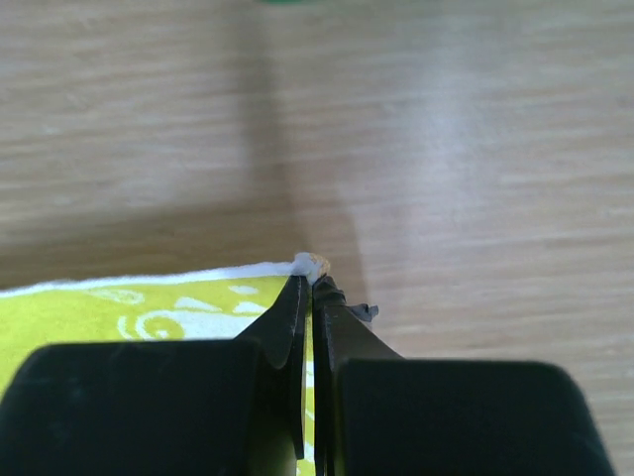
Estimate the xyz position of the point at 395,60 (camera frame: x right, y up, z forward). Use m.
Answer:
(0.033, 0.076, 0.166)

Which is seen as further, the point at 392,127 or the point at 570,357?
the point at 570,357

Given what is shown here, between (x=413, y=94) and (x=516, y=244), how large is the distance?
9.9cm

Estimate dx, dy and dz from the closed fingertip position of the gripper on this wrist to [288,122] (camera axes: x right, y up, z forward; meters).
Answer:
(-0.011, 0.071, 0.028)

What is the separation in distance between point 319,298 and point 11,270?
0.196m

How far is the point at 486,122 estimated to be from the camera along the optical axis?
0.178 m

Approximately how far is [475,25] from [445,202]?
0.260 ft

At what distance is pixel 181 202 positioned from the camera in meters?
0.195

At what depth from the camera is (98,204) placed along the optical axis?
0.196m

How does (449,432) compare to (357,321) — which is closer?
(449,432)

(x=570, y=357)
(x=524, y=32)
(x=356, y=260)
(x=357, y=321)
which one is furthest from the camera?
(x=570, y=357)

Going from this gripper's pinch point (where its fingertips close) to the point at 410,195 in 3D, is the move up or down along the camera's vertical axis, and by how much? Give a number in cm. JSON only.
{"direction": "up", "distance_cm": 3.9}

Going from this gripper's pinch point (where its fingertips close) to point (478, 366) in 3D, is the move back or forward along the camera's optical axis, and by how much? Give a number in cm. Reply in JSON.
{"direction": "back", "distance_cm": 11.6}

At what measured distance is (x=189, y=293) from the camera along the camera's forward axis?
0.209 meters

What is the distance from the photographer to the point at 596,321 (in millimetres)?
231

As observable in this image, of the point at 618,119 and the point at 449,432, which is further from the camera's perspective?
the point at 618,119

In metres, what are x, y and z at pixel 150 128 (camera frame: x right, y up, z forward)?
(-0.078, 0.051, 0.179)

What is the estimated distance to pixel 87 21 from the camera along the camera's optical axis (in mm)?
159

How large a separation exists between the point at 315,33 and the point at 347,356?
0.453ft

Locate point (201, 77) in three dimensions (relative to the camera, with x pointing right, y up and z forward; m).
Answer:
(-0.051, 0.070, 0.169)

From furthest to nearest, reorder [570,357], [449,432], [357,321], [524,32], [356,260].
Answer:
[570,357] > [356,260] > [524,32] > [357,321] > [449,432]

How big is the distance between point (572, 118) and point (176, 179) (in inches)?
7.44

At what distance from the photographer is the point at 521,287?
220 millimetres

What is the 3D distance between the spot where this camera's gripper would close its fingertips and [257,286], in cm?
6.4

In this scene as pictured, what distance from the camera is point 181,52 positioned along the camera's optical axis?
16.4 cm

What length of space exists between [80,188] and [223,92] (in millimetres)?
89

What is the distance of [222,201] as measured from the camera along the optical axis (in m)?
0.195
